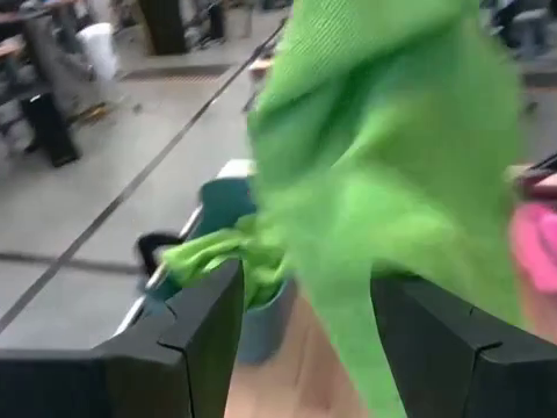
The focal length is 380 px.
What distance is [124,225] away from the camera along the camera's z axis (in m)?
2.282

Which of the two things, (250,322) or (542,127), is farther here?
(542,127)

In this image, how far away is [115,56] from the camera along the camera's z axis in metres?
5.072

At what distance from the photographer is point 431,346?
0.074 metres

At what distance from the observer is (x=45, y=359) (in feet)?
0.110

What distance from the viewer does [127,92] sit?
14.613ft

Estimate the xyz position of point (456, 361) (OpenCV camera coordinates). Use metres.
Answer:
(0.032, 0.027, 0.066)

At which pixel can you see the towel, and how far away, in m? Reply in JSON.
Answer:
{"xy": [391, 151], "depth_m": 0.109}

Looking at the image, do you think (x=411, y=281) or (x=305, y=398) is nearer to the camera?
(x=411, y=281)

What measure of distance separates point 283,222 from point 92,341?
5.742 feet

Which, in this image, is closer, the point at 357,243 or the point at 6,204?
the point at 357,243

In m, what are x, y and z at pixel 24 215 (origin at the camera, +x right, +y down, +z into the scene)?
(-1.697, 0.043, 2.490)

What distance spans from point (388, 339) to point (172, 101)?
4277 millimetres

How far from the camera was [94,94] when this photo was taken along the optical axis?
441.6cm

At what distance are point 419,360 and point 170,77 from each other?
204.91 inches

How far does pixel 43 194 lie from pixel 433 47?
10.291ft

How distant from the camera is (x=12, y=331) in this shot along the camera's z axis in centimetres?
167.1

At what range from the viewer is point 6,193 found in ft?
9.106
